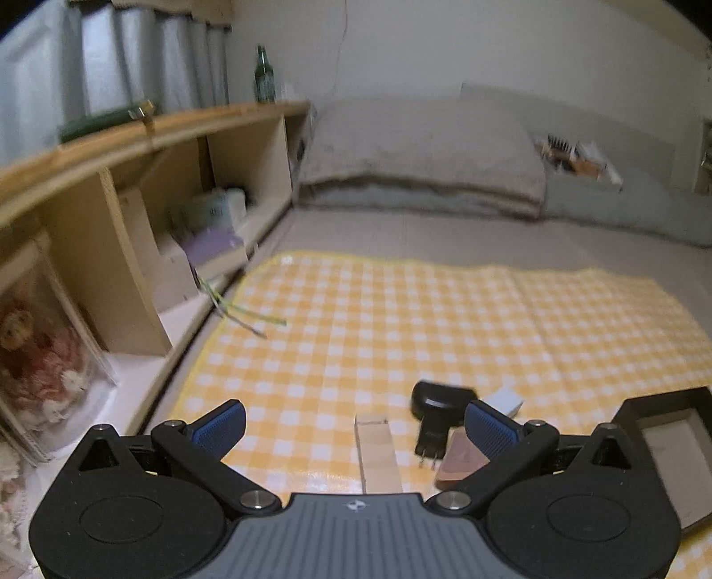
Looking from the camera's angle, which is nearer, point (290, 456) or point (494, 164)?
point (290, 456)

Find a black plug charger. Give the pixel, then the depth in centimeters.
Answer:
[438,412], 34.1 centimeters

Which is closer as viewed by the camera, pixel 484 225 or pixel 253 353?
pixel 253 353

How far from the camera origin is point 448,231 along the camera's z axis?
2.650 feet

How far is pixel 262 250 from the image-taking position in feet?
2.207

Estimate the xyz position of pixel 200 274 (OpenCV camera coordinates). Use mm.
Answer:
(-253, -81, 505)

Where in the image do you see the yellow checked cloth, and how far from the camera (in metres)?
[401,321], 0.505 metres

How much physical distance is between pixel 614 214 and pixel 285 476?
1.233 meters

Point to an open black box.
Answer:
(659, 432)

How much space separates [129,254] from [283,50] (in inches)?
43.80

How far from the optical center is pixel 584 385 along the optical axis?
38.2 cm

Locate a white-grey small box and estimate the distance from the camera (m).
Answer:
[505, 399], 0.357 m

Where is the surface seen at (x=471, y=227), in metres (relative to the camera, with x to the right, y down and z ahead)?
(0.317, -0.260, 0.838)

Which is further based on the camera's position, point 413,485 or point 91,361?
point 91,361

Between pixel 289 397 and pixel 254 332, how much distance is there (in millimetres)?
134

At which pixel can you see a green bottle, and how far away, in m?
(265,76), 0.929 m

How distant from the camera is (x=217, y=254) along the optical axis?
0.516 m

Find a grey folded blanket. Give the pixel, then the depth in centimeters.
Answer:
(423, 156), 80.1 centimeters

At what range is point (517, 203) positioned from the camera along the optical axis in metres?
0.834

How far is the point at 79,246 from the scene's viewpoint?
0.284 meters

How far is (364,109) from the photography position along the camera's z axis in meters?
0.834

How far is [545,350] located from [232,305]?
494 millimetres

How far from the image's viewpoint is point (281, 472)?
0.959 feet
